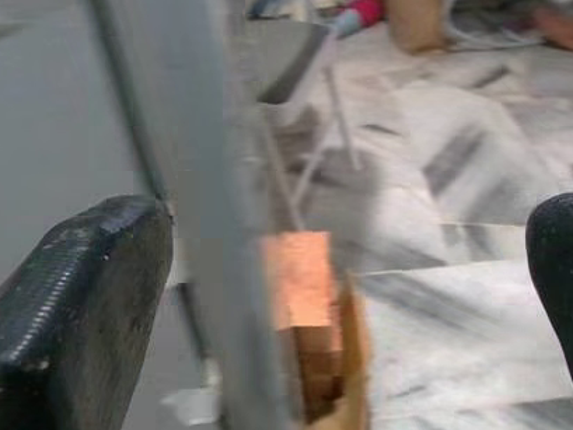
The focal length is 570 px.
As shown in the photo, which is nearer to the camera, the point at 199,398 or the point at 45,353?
the point at 45,353

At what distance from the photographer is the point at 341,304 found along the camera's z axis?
105.7cm

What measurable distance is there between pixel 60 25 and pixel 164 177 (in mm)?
76

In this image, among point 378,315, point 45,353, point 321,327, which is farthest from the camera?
point 378,315

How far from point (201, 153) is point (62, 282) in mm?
188

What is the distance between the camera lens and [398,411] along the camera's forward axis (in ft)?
3.097

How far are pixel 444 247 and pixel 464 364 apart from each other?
0.298 m

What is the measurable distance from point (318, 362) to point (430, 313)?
0.293 meters

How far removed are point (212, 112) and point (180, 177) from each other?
1.35 inches

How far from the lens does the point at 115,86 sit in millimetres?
235

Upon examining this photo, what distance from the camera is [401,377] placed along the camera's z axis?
3.247 feet

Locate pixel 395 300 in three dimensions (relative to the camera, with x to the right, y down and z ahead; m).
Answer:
(0.213, 0.166, 1.117)

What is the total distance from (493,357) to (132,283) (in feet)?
3.360

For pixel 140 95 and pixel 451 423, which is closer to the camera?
pixel 140 95

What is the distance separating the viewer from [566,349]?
0.292ft

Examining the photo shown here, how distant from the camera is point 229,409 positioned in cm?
38.7

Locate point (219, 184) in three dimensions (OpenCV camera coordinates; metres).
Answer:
(-0.031, -0.014, 0.266)

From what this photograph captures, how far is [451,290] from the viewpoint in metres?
1.124

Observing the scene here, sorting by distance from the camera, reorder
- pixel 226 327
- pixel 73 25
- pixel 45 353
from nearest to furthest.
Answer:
pixel 45 353 → pixel 73 25 → pixel 226 327

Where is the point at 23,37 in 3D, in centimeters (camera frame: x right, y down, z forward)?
(-9.8, -6.7, 21.6)

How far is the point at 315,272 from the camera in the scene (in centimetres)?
93.6

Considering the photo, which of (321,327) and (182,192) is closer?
(182,192)

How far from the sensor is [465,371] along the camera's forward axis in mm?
985
